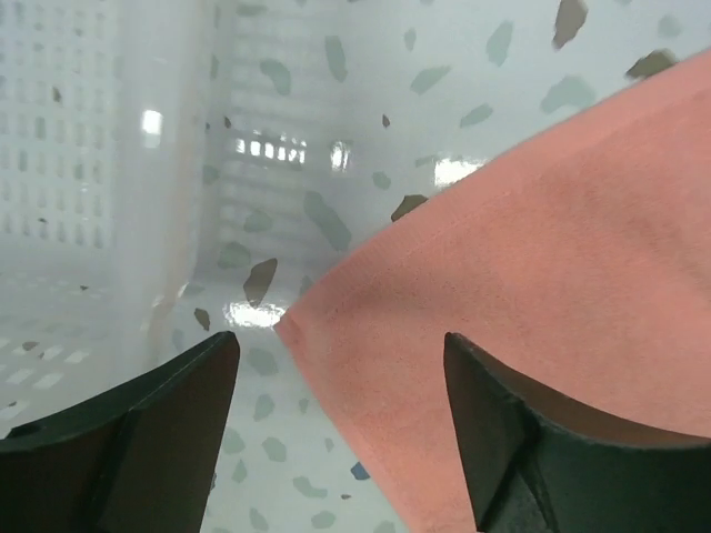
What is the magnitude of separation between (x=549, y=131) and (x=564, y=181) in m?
0.023

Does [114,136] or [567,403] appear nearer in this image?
[567,403]

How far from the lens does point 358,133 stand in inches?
7.61

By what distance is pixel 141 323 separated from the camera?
222 mm

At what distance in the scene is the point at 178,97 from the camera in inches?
7.68

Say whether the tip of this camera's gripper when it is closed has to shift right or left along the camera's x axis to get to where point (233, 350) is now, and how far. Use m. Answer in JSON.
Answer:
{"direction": "left", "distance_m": 0.033}

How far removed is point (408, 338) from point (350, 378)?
0.036m

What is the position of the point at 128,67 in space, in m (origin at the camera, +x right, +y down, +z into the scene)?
(-0.106, -0.092, 0.194)

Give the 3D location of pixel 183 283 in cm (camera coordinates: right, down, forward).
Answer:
(-8.9, 0.7, 21.5)

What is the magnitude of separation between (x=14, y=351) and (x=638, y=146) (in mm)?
326

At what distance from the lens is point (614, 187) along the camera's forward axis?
187 mm

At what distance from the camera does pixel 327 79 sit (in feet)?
0.623

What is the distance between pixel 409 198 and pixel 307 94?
65 mm

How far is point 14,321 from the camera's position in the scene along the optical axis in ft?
0.751

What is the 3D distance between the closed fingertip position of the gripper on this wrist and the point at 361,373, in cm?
7.3

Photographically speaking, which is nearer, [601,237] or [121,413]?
[121,413]

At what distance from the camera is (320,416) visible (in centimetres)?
22.3

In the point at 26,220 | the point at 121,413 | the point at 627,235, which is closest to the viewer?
the point at 121,413

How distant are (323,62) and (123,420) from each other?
0.164m

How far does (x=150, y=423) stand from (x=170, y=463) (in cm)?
1.4

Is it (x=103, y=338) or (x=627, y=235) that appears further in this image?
(x=103, y=338)

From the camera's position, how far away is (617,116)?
7.15 inches

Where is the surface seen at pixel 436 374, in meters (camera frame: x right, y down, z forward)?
(0.036, 0.051, 0.212)

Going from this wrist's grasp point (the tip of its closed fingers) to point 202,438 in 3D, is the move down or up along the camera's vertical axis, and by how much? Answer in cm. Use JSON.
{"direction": "down", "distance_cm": 1.9}

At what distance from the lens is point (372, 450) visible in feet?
0.734

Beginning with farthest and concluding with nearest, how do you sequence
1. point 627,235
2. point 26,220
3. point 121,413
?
1. point 26,220
2. point 627,235
3. point 121,413

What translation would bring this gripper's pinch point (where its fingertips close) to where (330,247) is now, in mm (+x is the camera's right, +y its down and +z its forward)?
(-7, -35, 56)
